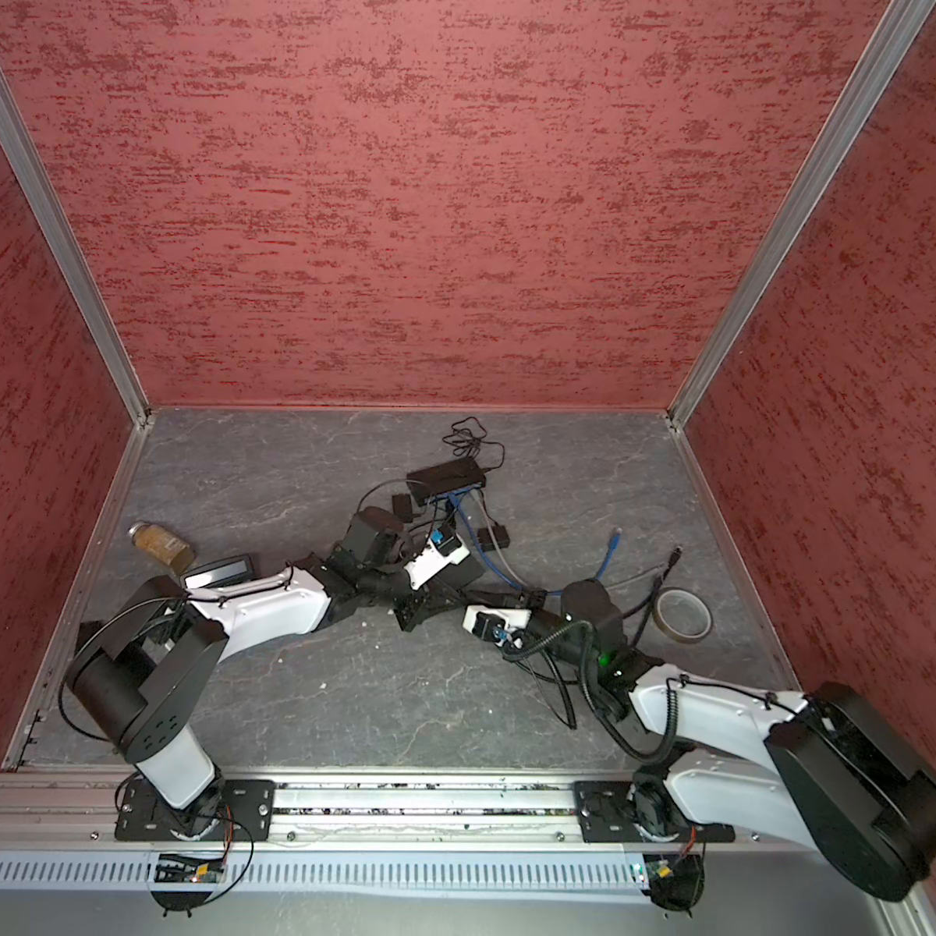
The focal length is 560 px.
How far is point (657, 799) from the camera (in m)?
0.656
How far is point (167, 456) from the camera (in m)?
1.164
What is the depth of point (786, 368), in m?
0.957
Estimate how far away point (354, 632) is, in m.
0.918
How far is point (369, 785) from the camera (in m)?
0.787
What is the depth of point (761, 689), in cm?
52.3
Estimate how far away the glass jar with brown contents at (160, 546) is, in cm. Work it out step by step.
Edges: (130, 526), (191, 565)
Physical size ≈ 12.9 cm
Size in pixels = sqrt((191 - 130)^2 + (565 - 526)^2) = 72 px
Depth = focal length * physical size / size in pixels = 560 * 12.9 / 72 = 100.3 cm
